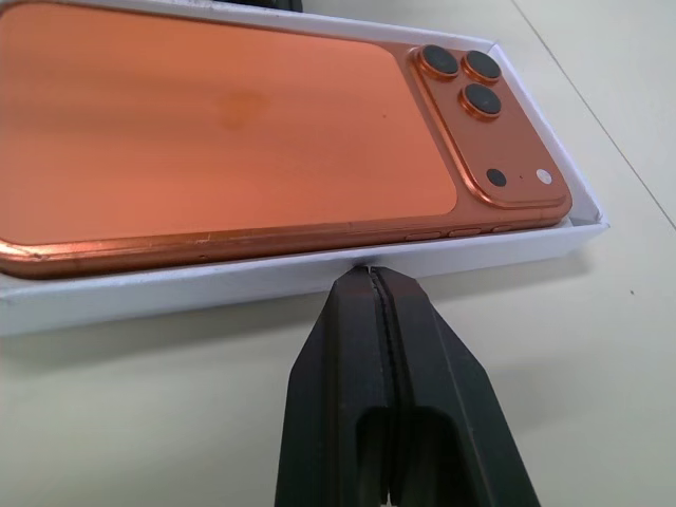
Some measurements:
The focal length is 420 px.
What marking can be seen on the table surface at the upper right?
A thin dark straight line
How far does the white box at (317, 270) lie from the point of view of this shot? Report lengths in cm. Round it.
10 centimeters.
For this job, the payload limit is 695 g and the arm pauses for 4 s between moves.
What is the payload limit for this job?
The payload limit is 695 g.
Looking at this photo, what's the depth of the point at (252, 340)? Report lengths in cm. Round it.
10 centimeters.
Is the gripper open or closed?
Closed
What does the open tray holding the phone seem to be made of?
Cardboard or stiff paper
